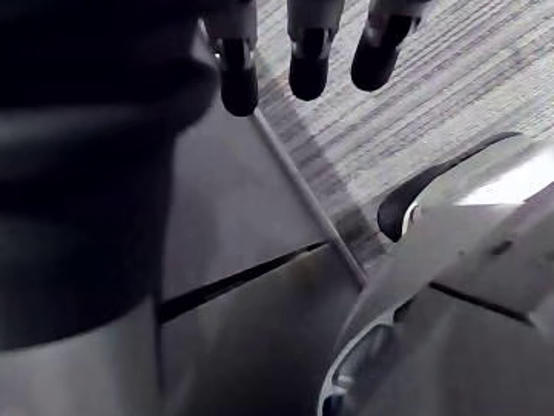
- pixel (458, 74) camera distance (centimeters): 58
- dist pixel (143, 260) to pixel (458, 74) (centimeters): 59
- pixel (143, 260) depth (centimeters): 7
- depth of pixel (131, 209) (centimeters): 6
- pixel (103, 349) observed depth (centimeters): 7
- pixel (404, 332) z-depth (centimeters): 16
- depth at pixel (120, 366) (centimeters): 7
